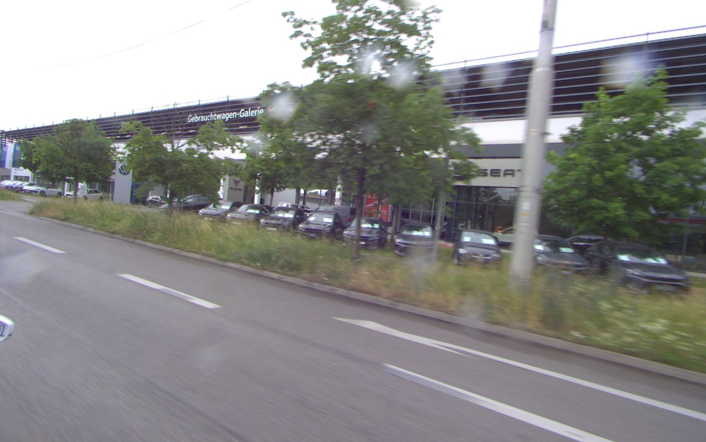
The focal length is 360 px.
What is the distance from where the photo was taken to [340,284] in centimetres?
870

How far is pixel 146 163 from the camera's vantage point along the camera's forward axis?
49.3 ft

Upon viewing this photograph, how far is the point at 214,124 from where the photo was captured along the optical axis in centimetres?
1476

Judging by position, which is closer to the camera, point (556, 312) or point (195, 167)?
point (556, 312)

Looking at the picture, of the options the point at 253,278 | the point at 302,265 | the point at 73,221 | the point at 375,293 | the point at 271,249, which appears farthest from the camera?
the point at 73,221

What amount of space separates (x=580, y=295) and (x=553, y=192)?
27.7 ft

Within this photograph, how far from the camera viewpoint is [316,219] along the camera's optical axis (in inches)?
809

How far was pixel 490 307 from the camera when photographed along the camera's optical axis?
7220 mm

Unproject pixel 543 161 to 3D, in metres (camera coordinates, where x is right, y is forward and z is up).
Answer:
(4.21, 8.08, 1.47)

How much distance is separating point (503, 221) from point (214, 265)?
36544 millimetres

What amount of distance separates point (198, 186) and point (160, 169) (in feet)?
5.02

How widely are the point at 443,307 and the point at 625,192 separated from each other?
10875 millimetres

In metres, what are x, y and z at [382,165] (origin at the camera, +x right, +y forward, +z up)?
(0.69, 8.98, 1.55)

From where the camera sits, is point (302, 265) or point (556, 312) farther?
point (302, 265)

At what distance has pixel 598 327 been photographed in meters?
6.48

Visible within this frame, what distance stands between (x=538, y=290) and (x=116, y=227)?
15.7 metres

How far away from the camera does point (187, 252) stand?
1174cm

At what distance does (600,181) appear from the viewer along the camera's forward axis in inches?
538

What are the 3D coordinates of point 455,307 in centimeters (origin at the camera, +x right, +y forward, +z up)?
(207, 744, -150)

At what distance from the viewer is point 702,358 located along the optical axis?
5.50 metres

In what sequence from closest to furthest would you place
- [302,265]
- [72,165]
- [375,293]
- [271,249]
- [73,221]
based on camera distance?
[375,293], [302,265], [271,249], [73,221], [72,165]

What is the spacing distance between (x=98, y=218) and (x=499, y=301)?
1670cm

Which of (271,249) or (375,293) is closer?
(375,293)
